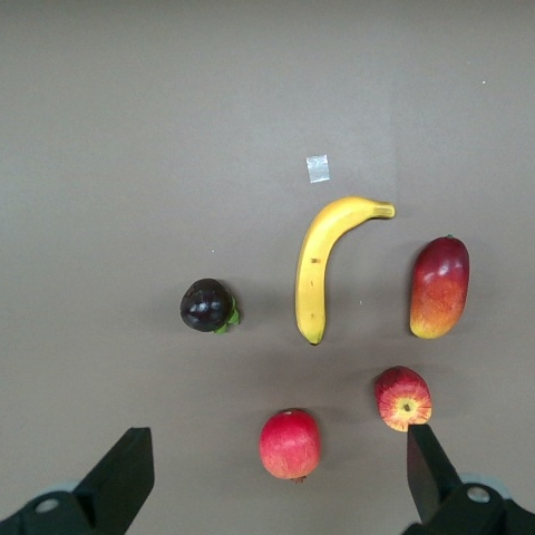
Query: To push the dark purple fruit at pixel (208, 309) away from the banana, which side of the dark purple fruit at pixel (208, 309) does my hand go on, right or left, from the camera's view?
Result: Right
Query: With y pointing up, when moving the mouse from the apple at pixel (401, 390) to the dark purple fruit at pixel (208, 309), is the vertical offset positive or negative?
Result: Positive
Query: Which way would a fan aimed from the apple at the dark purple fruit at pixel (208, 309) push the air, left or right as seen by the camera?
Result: Left
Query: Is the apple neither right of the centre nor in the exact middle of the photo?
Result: No
